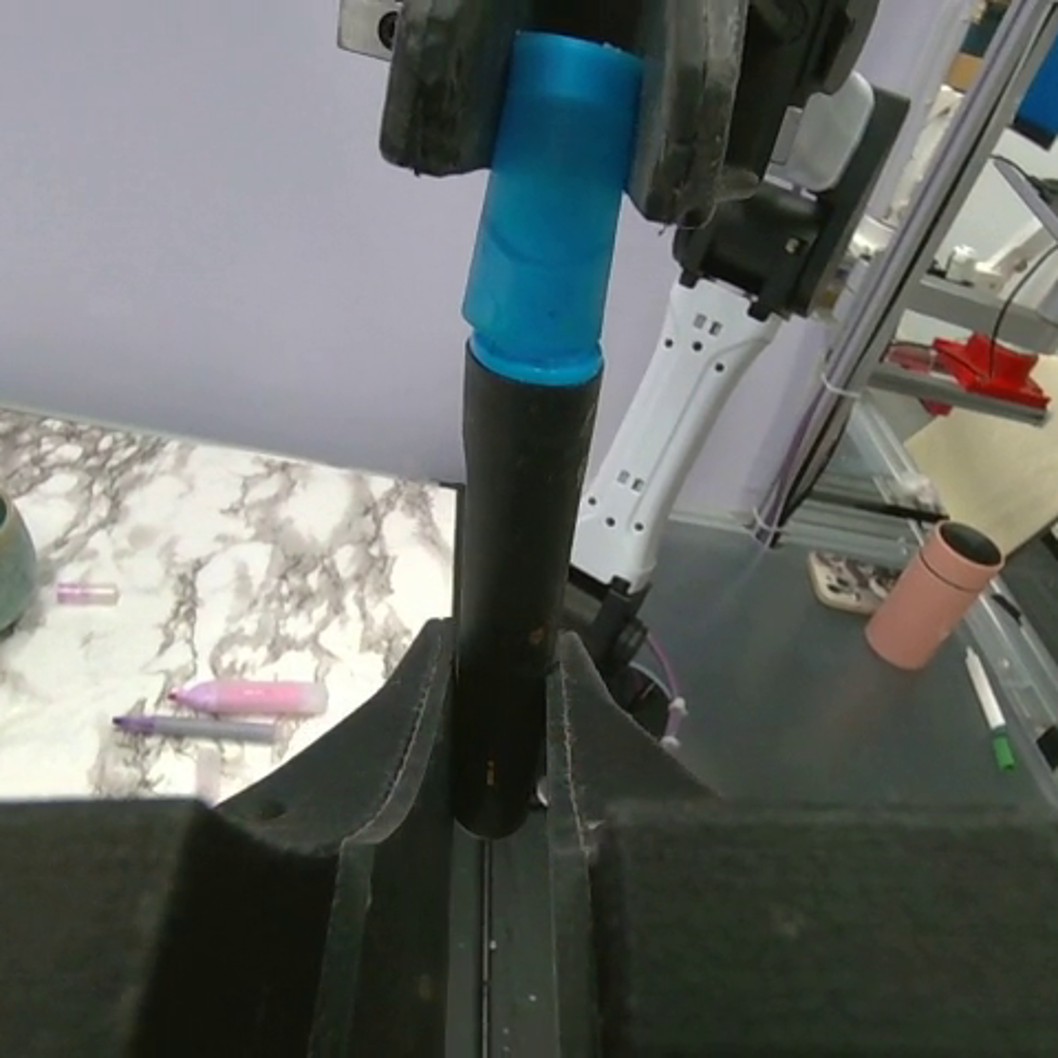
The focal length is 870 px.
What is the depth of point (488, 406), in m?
0.102
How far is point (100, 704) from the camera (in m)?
0.564
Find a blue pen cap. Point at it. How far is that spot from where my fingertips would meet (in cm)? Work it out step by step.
Where the fingertips would meet: at (513, 648), depth ≈ 14.9 cm
Blue pen cap: at (536, 287), depth ≈ 9.0 cm
Ahead = object depth - fingertip depth = 9.0 - 14.9 = -5.9 cm
Right of the fingertips ≈ 0.5 cm
Down from the fingertips ≈ -4.5 cm
Distance = sqrt(ahead^2 + right^2 + down^2) = sqrt((-5.9)^2 + 0.5^2 + (-4.5)^2) = 7.4 cm
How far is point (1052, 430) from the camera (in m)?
1.686
